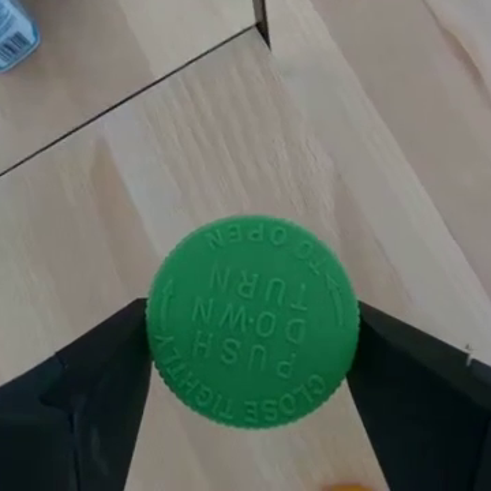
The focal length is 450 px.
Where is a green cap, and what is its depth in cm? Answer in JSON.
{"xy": [253, 323], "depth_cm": 8.9}
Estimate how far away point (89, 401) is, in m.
0.062
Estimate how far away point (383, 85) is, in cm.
22.9
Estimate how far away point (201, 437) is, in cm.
19.1
